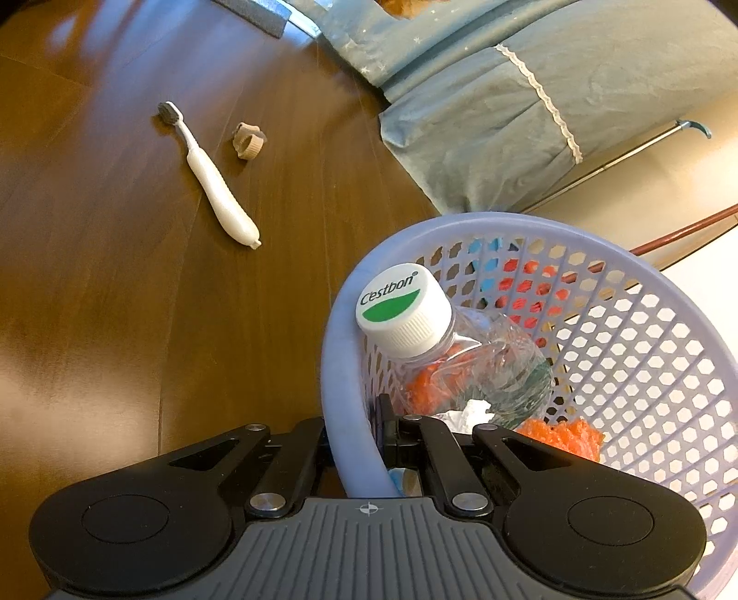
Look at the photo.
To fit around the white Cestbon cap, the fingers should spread 0.029 meters.
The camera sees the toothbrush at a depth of 0.251 meters.
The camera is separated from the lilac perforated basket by 0.172 meters.
